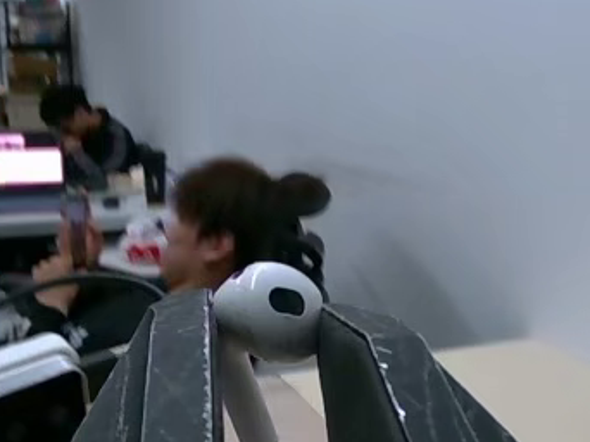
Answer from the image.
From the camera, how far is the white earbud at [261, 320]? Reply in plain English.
Depth: 3.8 inches.
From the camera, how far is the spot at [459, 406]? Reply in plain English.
Depth: 2.8 inches.
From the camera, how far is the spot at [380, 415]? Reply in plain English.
Depth: 2.7 inches.
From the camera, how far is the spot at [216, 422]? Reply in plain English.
Depth: 2.5 inches.
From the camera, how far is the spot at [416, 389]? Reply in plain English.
Depth: 2.8 inches.
